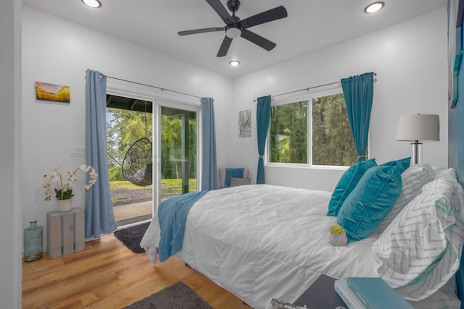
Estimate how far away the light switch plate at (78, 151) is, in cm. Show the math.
Endpoints: (69, 151), (85, 151)
Real size: about 19.8 cm
Size in pixels = 85 - 69 = 16 px
Focal length: about 230 px
Distance from the camera = focal length * real size / size in pixels = 230 * 19.8 / 16 = 284.6 cm
